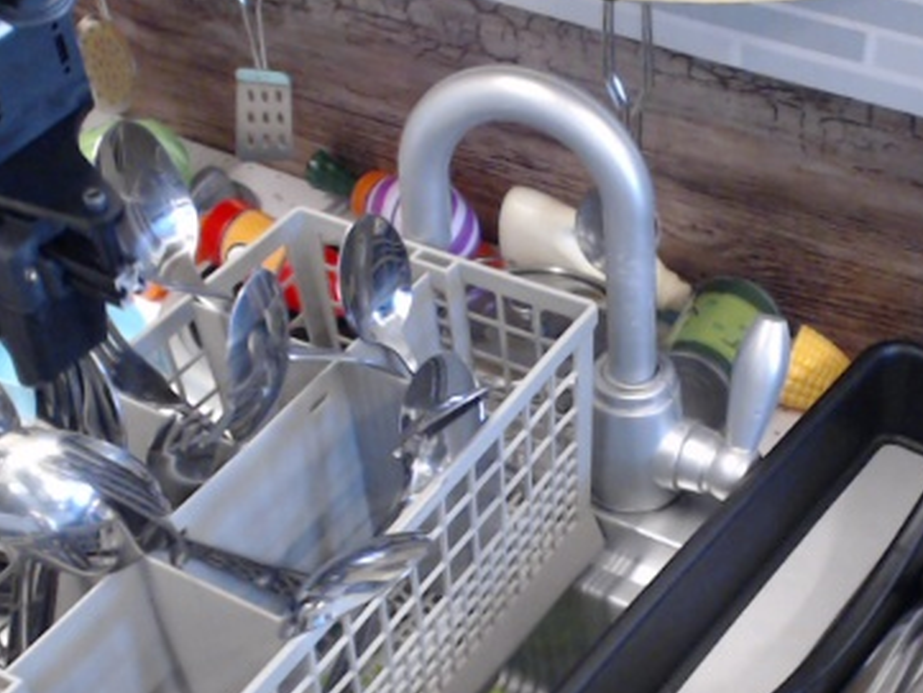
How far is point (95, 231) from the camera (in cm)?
37.7
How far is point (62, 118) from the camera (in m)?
0.397
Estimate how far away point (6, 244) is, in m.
0.387
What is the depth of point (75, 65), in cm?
39.4
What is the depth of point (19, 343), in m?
0.411
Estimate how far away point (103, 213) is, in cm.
37.2
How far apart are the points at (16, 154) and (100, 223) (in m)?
0.036
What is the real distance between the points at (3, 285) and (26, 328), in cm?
1.4
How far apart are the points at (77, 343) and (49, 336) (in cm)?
1.2
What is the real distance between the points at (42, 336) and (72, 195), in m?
0.046
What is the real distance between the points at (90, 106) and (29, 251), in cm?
4.5
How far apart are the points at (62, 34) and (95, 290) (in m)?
0.063
